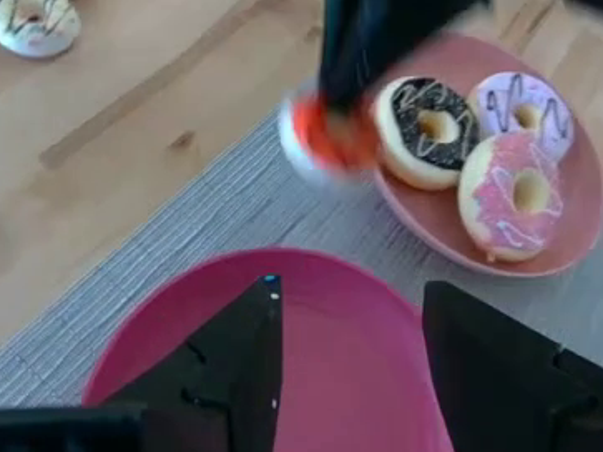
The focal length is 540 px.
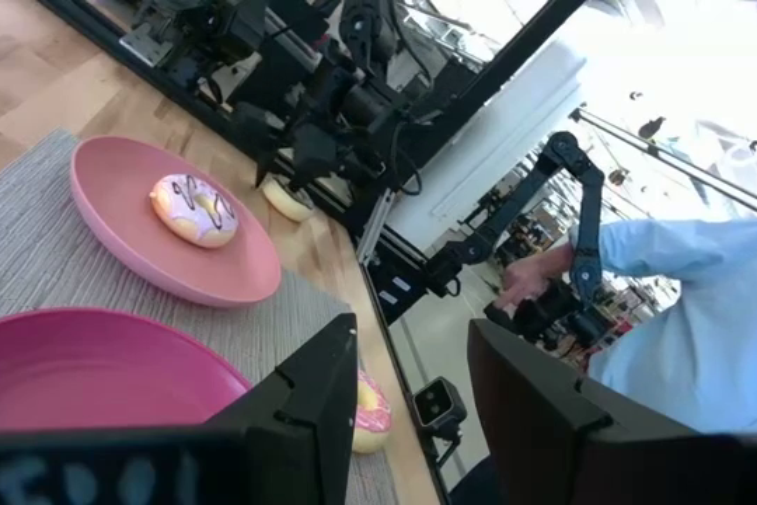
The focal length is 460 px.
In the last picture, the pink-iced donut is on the left.
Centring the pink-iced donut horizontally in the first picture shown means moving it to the left.
